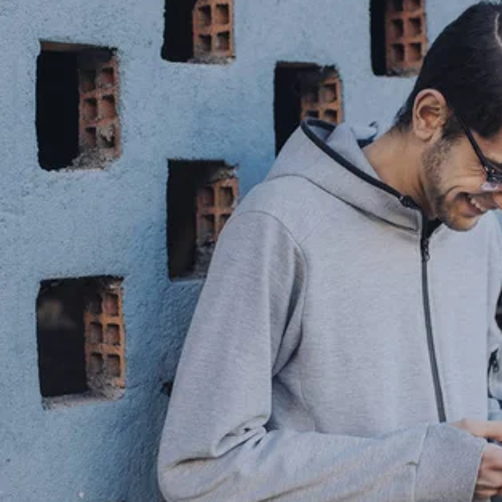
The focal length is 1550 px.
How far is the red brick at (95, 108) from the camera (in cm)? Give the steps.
Edges: (101, 49), (97, 167)
Actual size ≈ 16.4 cm
Size in pixels = √((101 − 97)² + (167 − 49)²) = 118 px
Depth = focal length × actual size / size in pixels = 1550 × 16.4 / 118 = 215.4 cm
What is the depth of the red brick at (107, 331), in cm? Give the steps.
Edges: (104, 277), (107, 398)
Actual size ≈ 16.8 cm
Size in pixels = √((107 − 104)² + (398 − 277)²) = 121 px
Depth = focal length × actual size / size in pixels = 1550 × 16.8 / 121 = 215.2 cm
